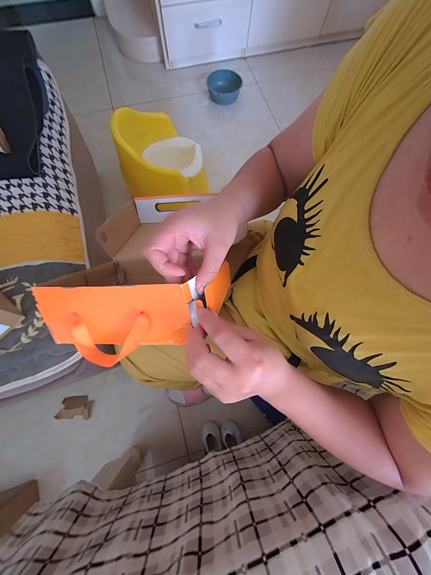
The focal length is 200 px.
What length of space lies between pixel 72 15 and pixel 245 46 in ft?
4.43

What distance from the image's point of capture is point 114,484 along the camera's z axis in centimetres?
46.7

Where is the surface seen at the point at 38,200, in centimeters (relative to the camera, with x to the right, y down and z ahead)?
(-39.3, -19.2, 44.8)

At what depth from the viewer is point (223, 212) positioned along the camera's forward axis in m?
0.21

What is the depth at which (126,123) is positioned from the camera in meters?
0.68

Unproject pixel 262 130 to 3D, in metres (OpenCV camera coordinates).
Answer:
(0.255, -0.847, 1.091)

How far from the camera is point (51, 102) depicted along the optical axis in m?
0.56

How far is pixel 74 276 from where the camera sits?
0.31 meters

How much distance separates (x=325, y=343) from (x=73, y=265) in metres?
0.48

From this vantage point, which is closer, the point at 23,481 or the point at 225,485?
the point at 225,485

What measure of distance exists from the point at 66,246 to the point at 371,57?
54.2 centimetres

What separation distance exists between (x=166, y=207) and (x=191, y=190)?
0.40 meters

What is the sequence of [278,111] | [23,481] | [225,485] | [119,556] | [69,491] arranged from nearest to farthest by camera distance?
1. [119,556]
2. [225,485]
3. [69,491]
4. [23,481]
5. [278,111]

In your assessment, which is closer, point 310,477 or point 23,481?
point 310,477

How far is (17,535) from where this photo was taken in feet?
1.15

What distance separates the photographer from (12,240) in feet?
1.33

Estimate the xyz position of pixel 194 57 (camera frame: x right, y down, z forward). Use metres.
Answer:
(-0.120, -1.321, 1.159)

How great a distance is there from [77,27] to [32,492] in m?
2.50

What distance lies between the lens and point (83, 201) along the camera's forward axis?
79.1 centimetres

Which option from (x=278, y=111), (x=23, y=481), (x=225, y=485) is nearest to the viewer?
(x=225, y=485)

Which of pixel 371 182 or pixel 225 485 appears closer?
pixel 371 182

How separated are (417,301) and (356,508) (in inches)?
10.61

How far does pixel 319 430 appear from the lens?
0.24 meters
